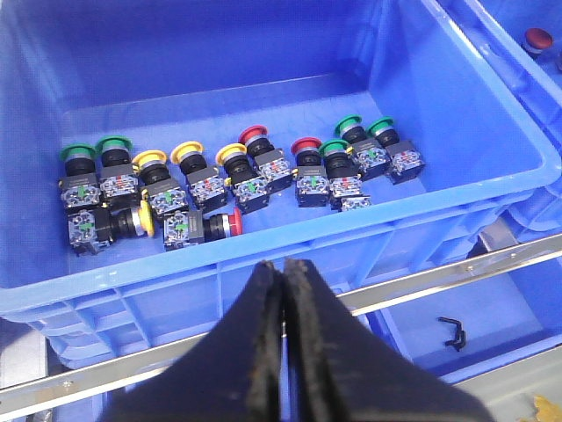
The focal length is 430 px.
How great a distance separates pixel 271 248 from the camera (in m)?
0.281

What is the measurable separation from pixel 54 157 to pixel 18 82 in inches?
3.41

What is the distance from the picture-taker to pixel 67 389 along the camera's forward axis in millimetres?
354

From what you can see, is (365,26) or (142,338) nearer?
(142,338)

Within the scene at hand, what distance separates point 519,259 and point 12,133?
1.641 feet

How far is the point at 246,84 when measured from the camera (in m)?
0.576

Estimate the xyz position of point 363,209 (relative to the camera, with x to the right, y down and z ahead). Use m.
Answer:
(0.058, 0.012, 0.303)

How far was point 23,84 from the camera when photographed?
403 millimetres

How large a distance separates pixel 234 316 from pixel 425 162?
18.07 inches

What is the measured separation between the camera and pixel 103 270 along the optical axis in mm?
260

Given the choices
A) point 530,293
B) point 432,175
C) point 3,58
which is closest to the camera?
point 3,58

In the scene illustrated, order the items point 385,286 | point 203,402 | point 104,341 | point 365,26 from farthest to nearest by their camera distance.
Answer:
point 365,26, point 385,286, point 104,341, point 203,402

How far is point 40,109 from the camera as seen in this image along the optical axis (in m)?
0.441

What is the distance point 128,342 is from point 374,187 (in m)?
0.306

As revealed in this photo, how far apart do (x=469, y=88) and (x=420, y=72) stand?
0.262 feet

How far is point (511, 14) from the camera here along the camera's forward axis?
0.578m

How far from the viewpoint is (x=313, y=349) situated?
69 mm

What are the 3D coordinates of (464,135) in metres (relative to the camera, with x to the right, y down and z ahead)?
(0.179, -0.056, 0.426)

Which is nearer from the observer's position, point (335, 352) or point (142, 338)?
point (335, 352)

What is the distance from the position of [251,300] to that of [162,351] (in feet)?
1.064

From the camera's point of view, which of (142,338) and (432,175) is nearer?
(142,338)

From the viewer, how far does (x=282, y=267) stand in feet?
0.330

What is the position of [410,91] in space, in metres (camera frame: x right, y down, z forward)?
(0.148, -0.116, 0.500)
